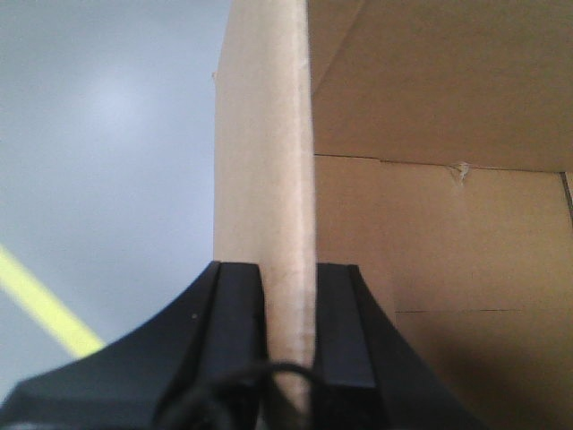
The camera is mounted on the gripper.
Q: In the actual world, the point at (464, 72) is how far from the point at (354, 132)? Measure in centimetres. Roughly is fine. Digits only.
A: 9
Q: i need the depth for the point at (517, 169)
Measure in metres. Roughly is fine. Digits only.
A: 0.42
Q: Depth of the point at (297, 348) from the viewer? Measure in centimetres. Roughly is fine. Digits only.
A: 8
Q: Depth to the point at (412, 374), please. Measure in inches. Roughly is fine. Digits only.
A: 3
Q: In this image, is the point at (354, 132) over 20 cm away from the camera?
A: yes
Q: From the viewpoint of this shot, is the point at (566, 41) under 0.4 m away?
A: yes
